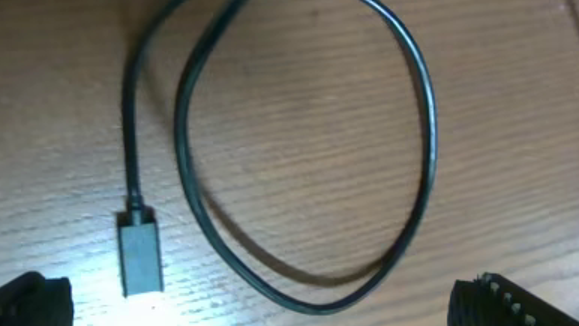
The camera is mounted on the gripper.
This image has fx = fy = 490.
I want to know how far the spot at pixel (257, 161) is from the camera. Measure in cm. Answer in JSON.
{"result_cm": 19.9}
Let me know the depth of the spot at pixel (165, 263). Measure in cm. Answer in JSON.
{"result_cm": 18.9}
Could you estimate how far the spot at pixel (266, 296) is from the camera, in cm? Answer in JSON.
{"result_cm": 20.6}
